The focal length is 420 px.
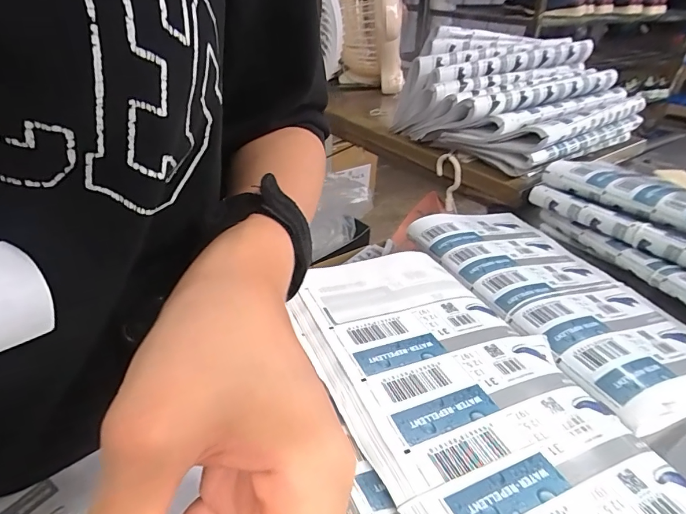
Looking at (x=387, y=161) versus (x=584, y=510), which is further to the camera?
(x=387, y=161)

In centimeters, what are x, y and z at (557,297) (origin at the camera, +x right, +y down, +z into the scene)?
(16.2, 3.1, 31.7)

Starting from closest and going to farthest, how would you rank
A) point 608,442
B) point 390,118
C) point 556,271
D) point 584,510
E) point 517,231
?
point 584,510 → point 608,442 → point 556,271 → point 517,231 → point 390,118

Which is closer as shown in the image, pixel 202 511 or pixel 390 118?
pixel 202 511

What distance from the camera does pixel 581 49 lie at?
590mm

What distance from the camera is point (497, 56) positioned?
0.574m

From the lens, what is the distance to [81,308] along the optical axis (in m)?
0.164

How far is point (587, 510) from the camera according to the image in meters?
0.171

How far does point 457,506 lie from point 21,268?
7.37 inches

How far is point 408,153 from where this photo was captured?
62.2cm

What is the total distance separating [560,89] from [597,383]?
40.4 centimetres

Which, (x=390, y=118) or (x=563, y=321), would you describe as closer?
(x=563, y=321)

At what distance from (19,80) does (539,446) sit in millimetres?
240

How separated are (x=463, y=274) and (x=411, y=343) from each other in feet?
0.408

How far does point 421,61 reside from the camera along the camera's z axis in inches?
21.98

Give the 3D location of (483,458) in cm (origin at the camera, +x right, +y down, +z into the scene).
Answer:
(6.4, 9.1, 19.0)

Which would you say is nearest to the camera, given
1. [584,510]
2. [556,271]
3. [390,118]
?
[584,510]

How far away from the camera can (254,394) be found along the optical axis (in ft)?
0.394

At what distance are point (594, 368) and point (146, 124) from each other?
278mm

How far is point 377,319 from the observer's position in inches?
10.49

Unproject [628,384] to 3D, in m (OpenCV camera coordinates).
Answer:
(0.169, 0.076, 0.249)

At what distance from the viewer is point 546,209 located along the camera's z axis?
440mm

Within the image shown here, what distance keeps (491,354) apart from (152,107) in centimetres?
21.4
